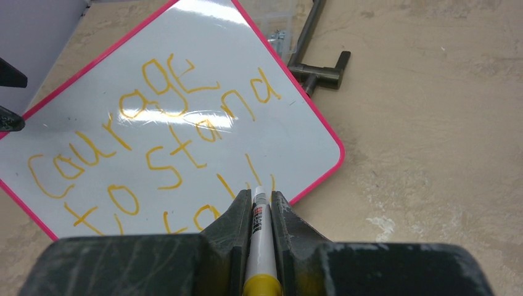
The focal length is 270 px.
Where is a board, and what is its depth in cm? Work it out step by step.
Position in the image: (184, 123)
Endpoints: (54, 239), (282, 63)
Span in the image = sqrt((282 - 54)**2 + (239 - 63)**2) = 288 px
Physical span ~ 34.6 cm
Depth = focal length * physical span / span in the image = 270 * 34.6 / 288 = 32.4 cm
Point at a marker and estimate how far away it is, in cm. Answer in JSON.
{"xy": [262, 259], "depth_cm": 8.5}
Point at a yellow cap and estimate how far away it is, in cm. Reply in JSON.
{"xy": [260, 283], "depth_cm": 7.5}
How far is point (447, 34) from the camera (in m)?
0.405
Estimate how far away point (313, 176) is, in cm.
33.8
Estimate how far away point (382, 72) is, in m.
0.409
